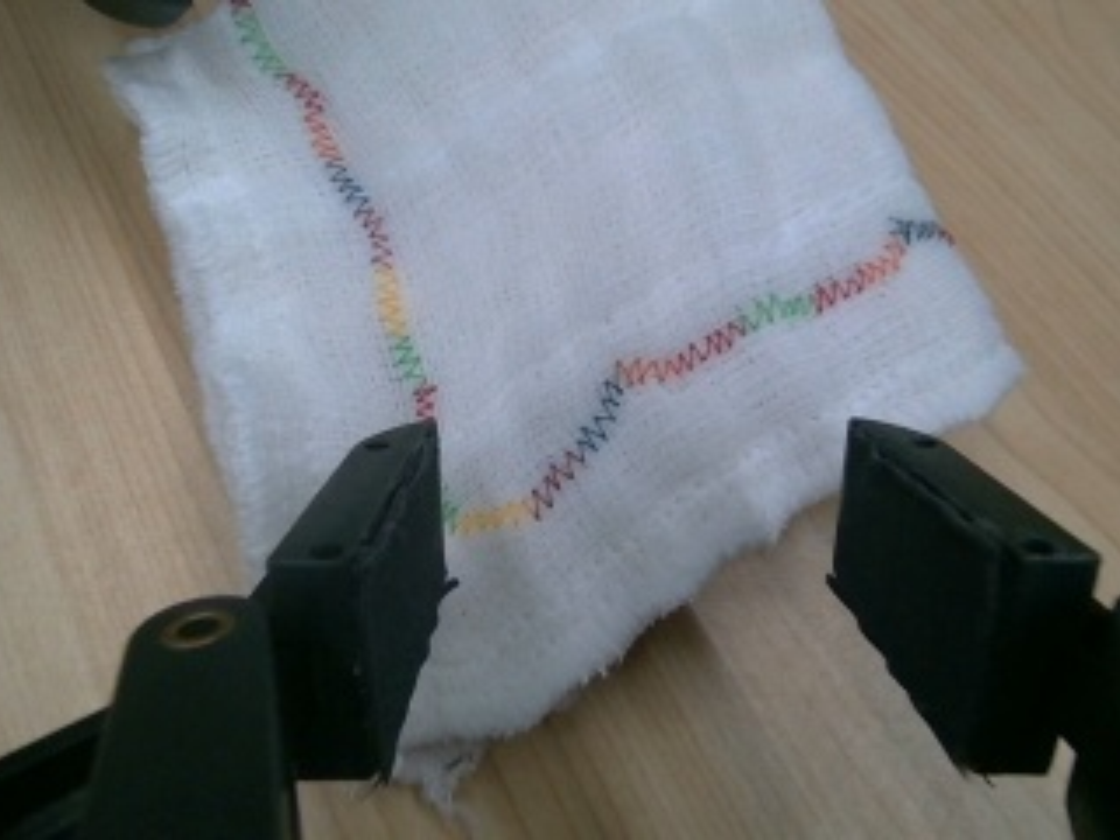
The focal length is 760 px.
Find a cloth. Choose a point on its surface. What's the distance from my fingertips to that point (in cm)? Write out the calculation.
Where the fingertips would meet: at (636, 464), depth ≈ 11.2 cm
Cloth: at (547, 218), depth ≈ 12.8 cm
Forward = object depth − fingertip depth = 12.8 − 11.2 = 1.6 cm
Right of the fingertips ≈ -1.4 cm
Down from the fingertips ≈ -4.0 cm
Straight-line distance = √(forward² + right² + down²) = √(1.6² + (-1.4)² + (-4.0)²) = 4.5 cm
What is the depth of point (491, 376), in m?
0.124
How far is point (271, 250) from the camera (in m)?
0.126
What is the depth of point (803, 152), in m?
0.134
